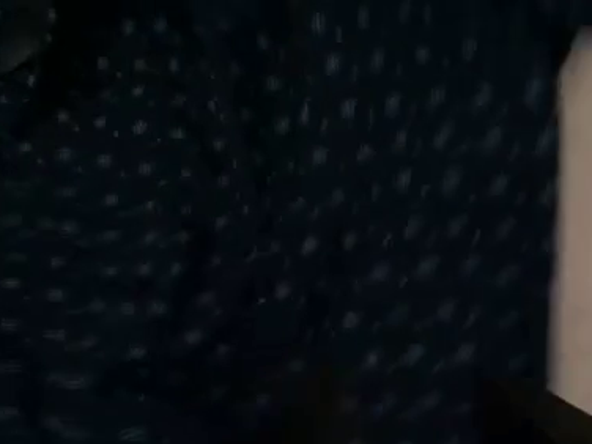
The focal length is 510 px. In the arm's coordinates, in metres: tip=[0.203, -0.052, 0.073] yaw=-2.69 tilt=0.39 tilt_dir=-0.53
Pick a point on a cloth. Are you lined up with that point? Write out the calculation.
Cloth: at (229, 221)
Spot straight below the gripper: (436, 329)
Offset right in the picture ≈ -0.085 m
Offset up in the picture ≈ 0.041 m
Picture right, in the arm's axes = (cos(yaw), sin(yaw)) = (cos(-2.69), sin(-2.69)) = (-0.900, -0.436)
Picture up, in the arm's axes = (-sin(yaw), cos(yaw)) = (0.436, -0.900)
Move = offset right * picture right + offset up * picture up = -0.085 * (-0.900, -0.436) + 0.041 * (0.436, -0.900) = (0.094, 0.000) m
New position = tip + move = (0.203, -0.052) + (0.094, 0.000) = (0.297, -0.052) m
Distance to move = sqrt(0.094^2 + 0.000^2) = 0.094 m
Lined up (within 0.02 m)? 0.094 >= 0.02, so no
